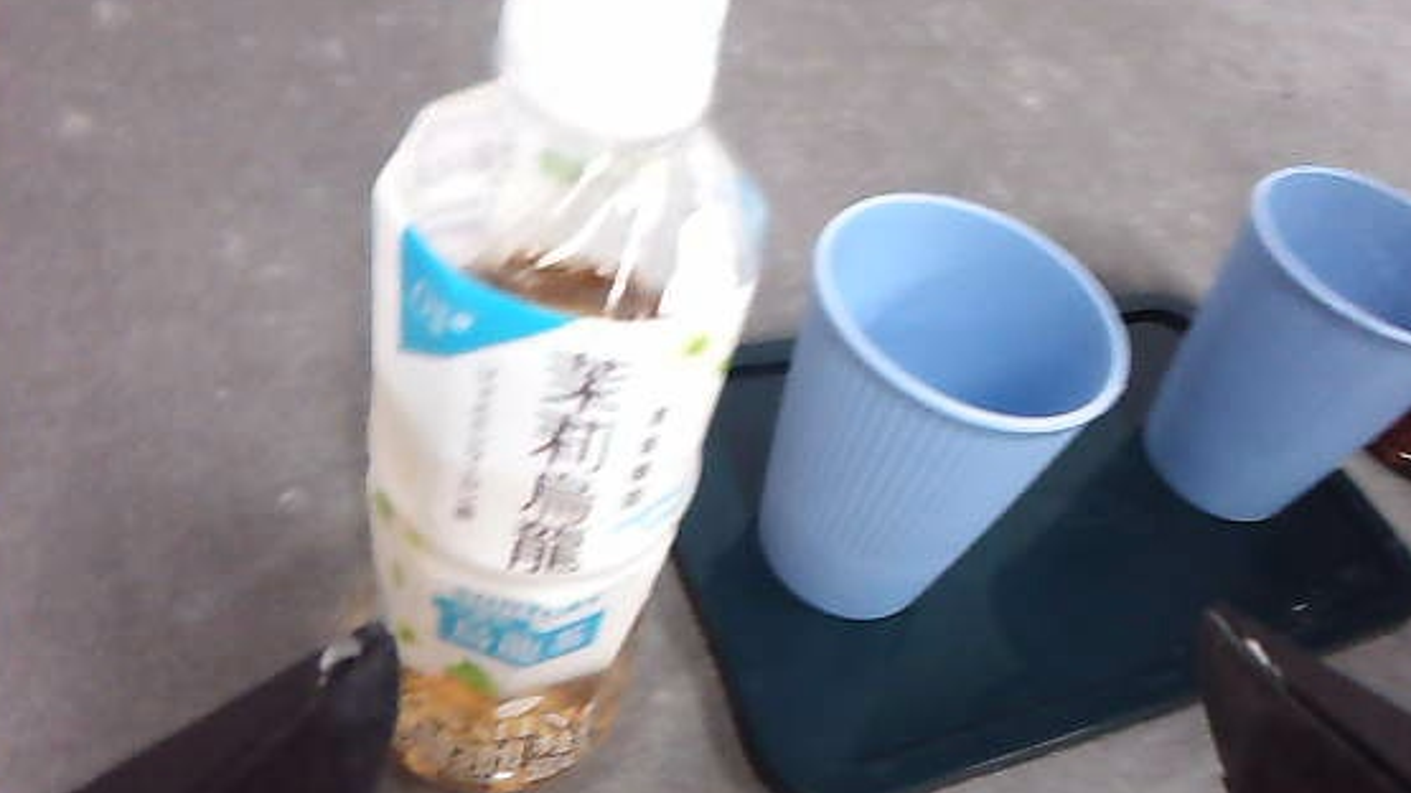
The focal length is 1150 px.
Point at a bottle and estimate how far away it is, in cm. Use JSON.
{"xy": [565, 224], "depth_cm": 17.1}
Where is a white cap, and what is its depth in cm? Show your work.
Pixel: (616, 1)
Endpoints: (503, 5), (718, 43)
Span in pixels = sqrt((718 - 503)**2 + (43 - 5)**2) = 218 px
Actual span ~ 3.0 cm
Depth = focal length * actual span / span in pixels = 1150 * 3.0 / 218 = 15.8 cm
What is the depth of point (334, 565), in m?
0.321
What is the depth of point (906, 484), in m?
0.289
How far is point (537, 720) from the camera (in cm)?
26.4
